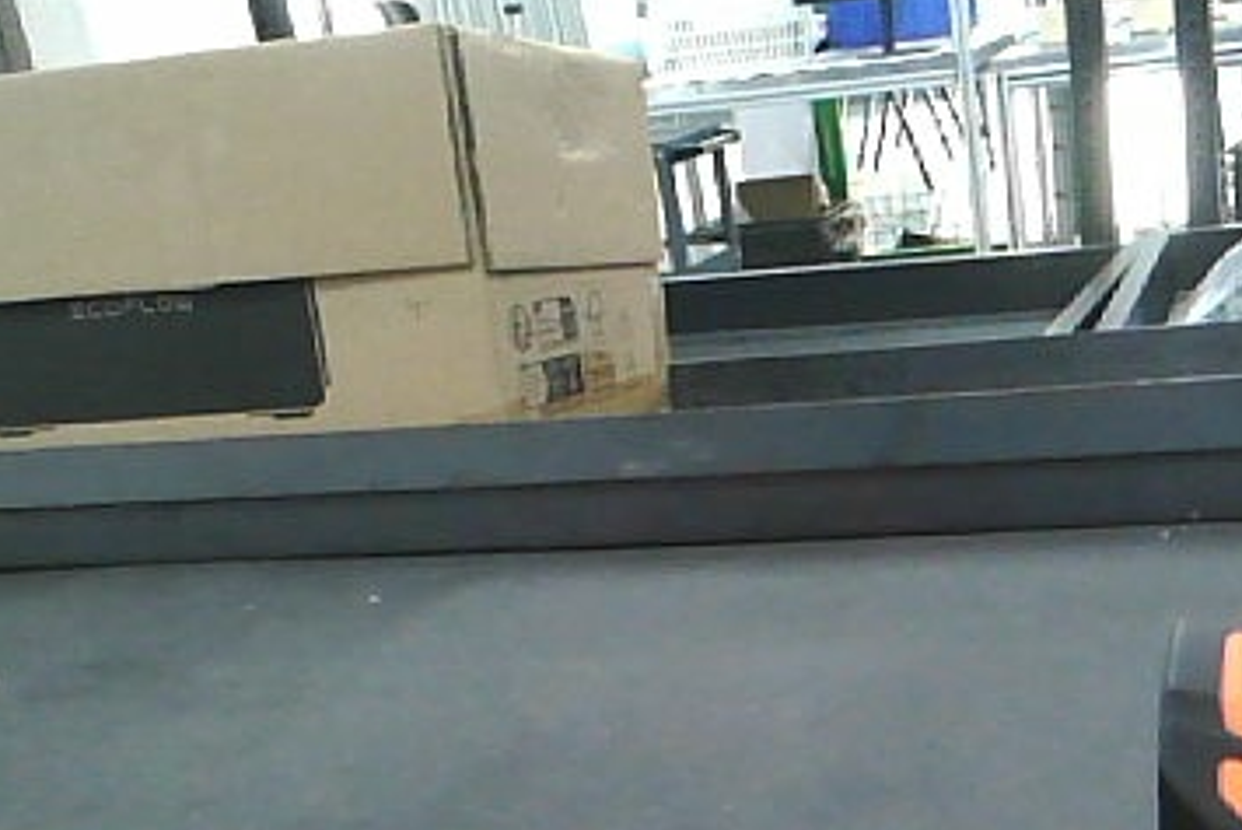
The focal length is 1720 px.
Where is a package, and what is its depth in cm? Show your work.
Pixel: (400, 225)
Endpoints: (202, 57), (228, 431)
Apparent span = sqrt((228 - 202)^2 + (431 - 57)^2) = 375 px
Real span: about 21.9 cm
Distance = focal length * real span / apparent span = 1720 * 21.9 / 375 = 100.4 cm
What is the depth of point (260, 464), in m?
1.03
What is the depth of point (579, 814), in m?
0.68
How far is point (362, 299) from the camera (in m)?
1.01
